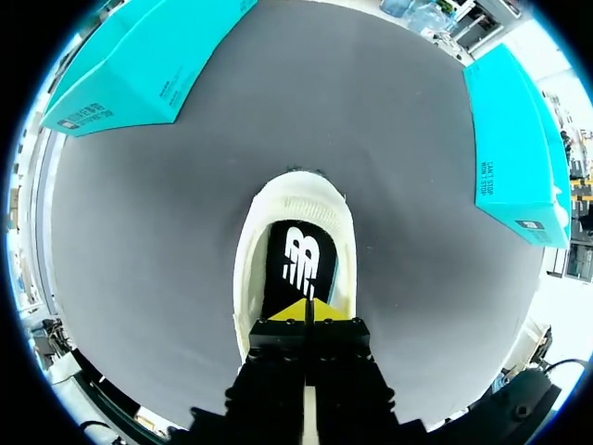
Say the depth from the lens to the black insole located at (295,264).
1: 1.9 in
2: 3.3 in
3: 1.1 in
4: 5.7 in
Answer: 4
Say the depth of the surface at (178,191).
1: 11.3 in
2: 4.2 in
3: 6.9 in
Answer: 3
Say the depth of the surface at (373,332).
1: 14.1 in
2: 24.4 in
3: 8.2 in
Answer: 3
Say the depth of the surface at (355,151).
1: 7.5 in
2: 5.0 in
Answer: 1
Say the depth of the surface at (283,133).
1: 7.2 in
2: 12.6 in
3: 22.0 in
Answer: 1
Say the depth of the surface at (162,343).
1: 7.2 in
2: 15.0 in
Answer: 1
